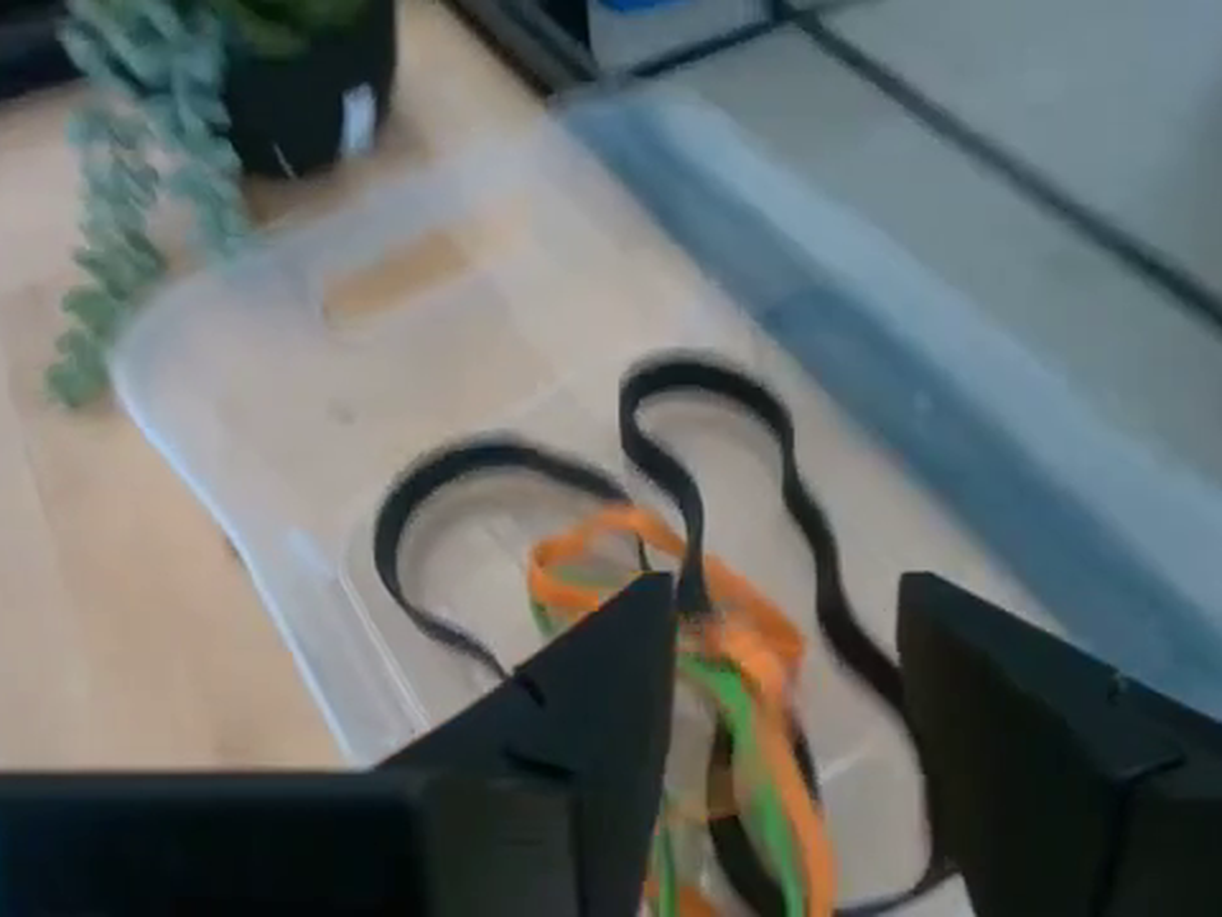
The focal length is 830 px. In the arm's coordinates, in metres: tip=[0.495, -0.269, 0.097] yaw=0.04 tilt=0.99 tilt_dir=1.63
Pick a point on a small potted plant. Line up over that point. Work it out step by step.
Small potted plant: pixel (245, 85)
Going straight down, the gripper lands at: (770, 733)
Offset right in the picture ≈ -0.153 m
Offset up in the picture ≈ 0.193 m
Picture right, in the arm's axes = (cos(yaw), sin(yaw)) = (cos(0.04), sin(0.04)) = (0.999, 0.040)
Picture up, in the arm's axes = (-sin(yaw), cos(yaw)) = (-0.040, 0.999)
Move = offset right × picture right + offset up × picture up = -0.153 × (0.999, 0.040) + 0.193 × (-0.040, 0.999) = (-0.161, 0.187) m
Target = tip + move = (0.495, -0.269) + (-0.161, 0.187) = (0.334, -0.082) m
Distance to move = √((-0.161)² + 0.187²) = 0.247 m
Lined up already (within 0.02 m)? 0.247 ≥ 0.02, so no
